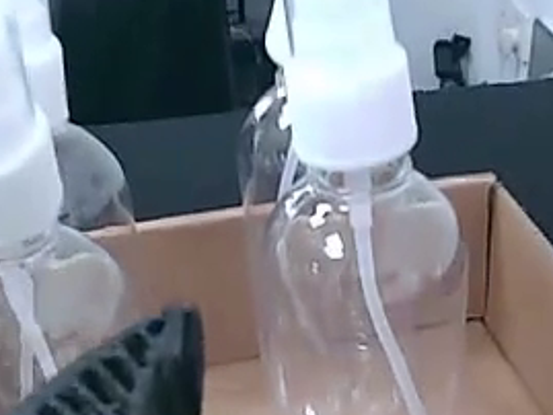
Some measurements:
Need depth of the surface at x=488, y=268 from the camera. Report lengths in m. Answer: 0.278
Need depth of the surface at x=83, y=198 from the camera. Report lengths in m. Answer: 0.208
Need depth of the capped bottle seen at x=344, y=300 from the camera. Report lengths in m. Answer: 0.192
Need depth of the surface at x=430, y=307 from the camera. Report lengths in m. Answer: 0.195
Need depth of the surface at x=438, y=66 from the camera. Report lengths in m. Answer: 1.818
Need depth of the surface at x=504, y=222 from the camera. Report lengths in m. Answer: 0.265
